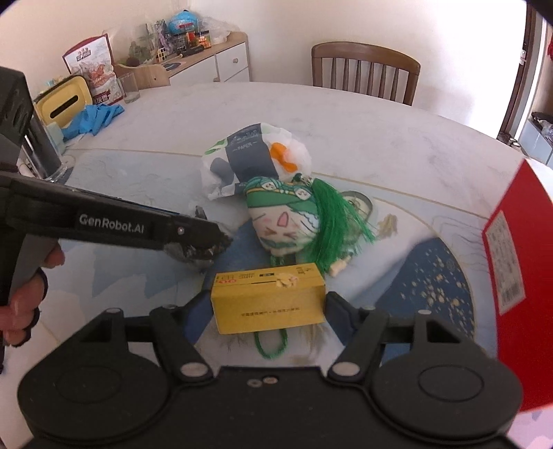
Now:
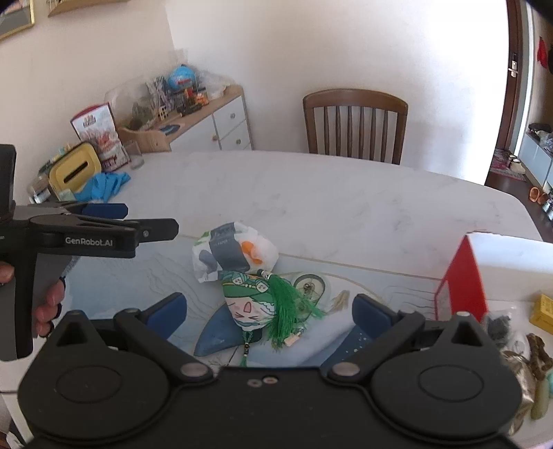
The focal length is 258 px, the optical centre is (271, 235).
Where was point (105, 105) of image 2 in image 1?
[103, 37]
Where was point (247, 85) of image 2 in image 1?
[252, 33]
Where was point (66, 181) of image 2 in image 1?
[52, 116]
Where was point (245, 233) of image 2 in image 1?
[276, 134]
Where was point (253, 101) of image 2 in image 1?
[257, 49]
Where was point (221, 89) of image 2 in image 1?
[225, 34]
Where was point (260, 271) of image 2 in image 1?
[298, 176]
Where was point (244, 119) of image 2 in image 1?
[246, 66]
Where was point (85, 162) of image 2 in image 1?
[75, 97]
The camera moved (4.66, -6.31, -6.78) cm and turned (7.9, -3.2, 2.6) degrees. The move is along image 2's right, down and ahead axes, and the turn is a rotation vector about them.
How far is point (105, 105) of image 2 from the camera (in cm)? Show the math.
Match in image 1: (103, 37)
Lens distortion: too large to triangulate
Estimated depth: about 58.8 cm
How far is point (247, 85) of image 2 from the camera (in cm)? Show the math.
Match in image 1: (252, 33)
Lens distortion: too large to triangulate
Estimated depth: about 112.7 cm
